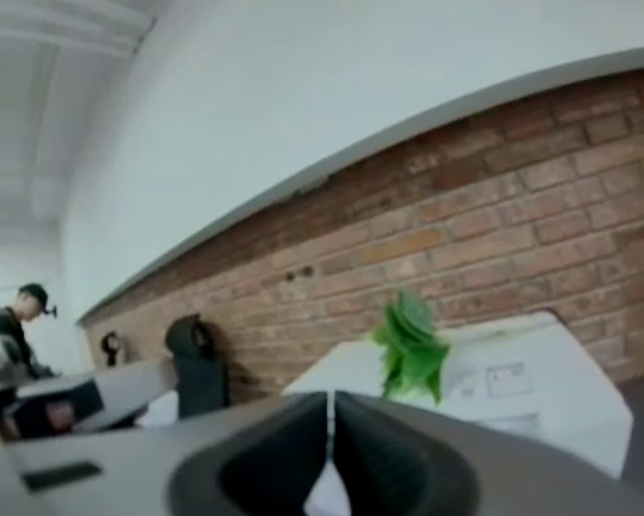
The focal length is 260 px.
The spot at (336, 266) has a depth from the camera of 0.69 metres.
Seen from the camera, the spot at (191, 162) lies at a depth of 0.79 metres.
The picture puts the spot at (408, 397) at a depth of 0.27 metres.
